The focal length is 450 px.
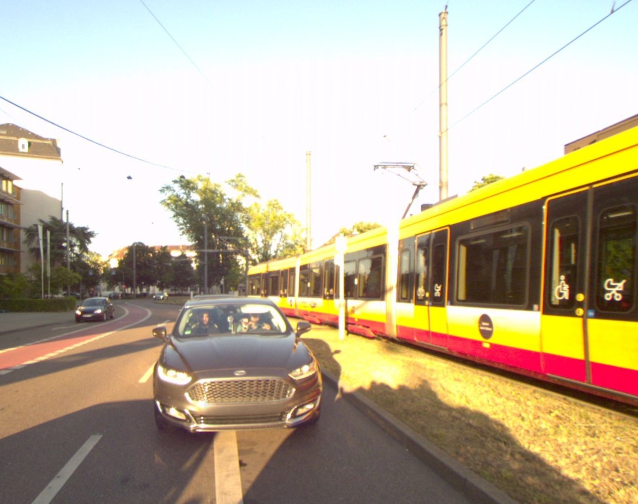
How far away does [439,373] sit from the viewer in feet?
30.3

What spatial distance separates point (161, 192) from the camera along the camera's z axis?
65.0 meters

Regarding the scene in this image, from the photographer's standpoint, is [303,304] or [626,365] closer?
[626,365]

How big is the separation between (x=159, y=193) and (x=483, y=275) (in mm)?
60484

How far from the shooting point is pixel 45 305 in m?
31.3

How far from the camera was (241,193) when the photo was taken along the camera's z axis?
75933 millimetres

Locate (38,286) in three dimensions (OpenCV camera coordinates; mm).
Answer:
(-26855, 3146, 38289)

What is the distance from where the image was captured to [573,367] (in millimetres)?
6249

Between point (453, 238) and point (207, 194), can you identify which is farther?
point (207, 194)

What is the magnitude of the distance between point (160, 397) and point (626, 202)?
17.7 ft

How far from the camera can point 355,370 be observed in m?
9.02

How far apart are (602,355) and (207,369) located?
14.7 feet

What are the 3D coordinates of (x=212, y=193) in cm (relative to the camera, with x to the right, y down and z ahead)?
(-1825, -978, 7380)

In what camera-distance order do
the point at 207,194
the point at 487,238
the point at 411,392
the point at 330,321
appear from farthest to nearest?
the point at 207,194, the point at 330,321, the point at 487,238, the point at 411,392

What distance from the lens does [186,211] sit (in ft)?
218

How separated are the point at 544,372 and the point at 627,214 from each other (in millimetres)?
2244

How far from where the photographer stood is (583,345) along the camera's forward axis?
6.12m

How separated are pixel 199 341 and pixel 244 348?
147cm

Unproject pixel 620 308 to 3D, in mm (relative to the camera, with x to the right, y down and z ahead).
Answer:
(3062, 634, 5606)

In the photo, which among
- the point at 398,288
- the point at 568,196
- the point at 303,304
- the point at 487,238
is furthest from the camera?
the point at 303,304

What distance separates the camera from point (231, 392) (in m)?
4.06

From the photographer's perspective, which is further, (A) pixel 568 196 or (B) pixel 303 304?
(B) pixel 303 304

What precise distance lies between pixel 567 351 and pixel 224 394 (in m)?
4.48
